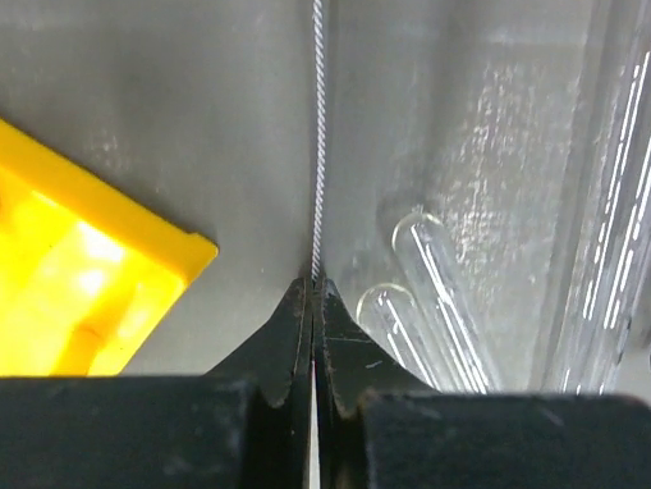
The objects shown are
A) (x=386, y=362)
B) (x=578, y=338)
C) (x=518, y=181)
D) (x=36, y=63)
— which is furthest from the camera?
(x=578, y=338)

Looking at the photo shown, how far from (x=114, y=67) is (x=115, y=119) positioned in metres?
0.013

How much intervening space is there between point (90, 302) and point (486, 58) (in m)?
0.121

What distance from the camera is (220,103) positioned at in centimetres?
12.3

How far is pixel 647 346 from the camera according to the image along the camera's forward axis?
171mm

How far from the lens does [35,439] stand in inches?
1.26

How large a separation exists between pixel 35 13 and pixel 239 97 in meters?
0.050

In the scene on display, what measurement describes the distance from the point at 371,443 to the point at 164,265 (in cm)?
10.7

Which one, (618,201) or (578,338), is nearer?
(618,201)

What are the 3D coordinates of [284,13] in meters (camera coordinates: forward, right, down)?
(0.114, -0.010, -0.054)

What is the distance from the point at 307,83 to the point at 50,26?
0.062 m

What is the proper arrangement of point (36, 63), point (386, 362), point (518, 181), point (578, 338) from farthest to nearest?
point (578, 338) → point (518, 181) → point (36, 63) → point (386, 362)

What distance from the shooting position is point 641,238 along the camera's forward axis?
15.0 cm

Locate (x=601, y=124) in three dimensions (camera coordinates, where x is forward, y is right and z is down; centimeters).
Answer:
(13.3, 7.3, -3.2)

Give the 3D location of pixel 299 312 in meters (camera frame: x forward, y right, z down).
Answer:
(0.114, -0.006, 0.015)

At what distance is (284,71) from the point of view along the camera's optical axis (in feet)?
0.395

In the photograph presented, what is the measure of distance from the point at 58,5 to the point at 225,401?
11.4cm

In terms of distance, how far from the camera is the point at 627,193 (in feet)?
0.469

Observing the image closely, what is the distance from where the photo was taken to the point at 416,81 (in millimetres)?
124

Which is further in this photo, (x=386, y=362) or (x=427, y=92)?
(x=427, y=92)

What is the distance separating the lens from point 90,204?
12.4 centimetres

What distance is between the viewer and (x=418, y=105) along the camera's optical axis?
0.417 feet

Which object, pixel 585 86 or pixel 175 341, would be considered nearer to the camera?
pixel 585 86
